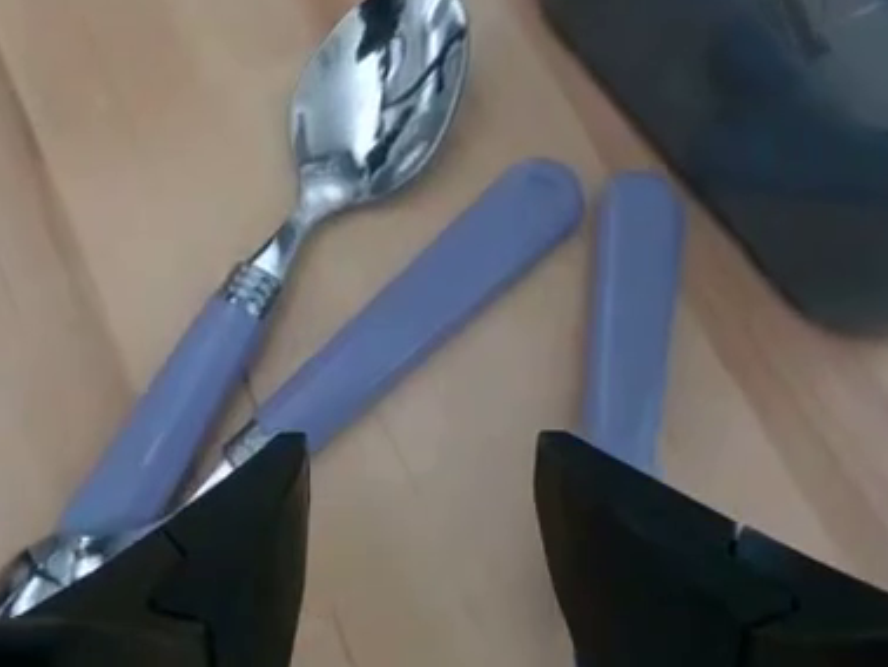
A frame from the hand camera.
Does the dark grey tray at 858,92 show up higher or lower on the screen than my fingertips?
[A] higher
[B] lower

[A]

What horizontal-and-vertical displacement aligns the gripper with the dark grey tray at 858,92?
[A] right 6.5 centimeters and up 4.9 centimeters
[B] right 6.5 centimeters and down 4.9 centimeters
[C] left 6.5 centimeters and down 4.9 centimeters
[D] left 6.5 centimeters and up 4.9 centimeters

[A]

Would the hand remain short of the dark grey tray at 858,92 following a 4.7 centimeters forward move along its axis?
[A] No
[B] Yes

[A]

